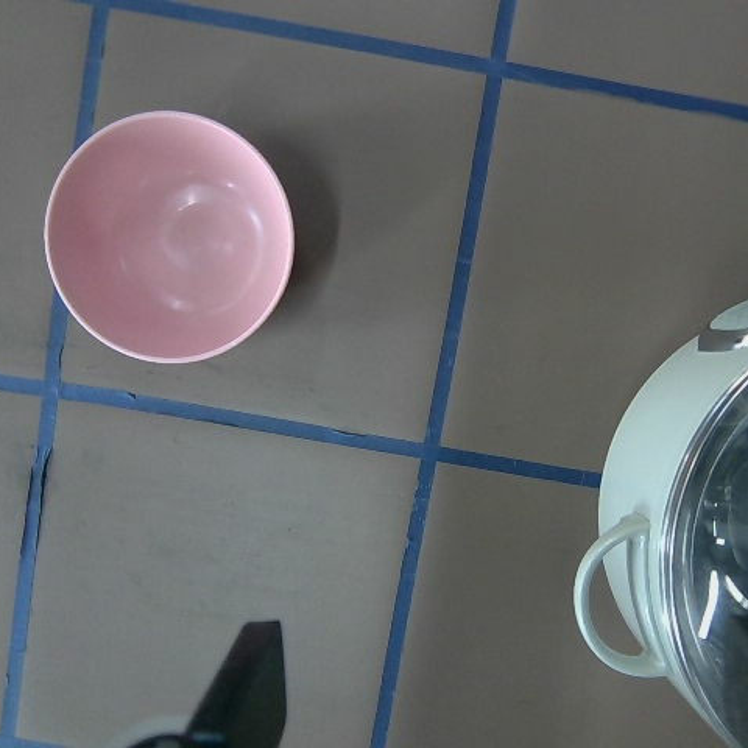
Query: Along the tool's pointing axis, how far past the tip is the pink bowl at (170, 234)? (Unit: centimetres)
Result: ~28.7 cm
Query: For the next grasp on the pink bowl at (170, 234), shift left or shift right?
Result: Left
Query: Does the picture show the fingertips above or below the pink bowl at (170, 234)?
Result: Below
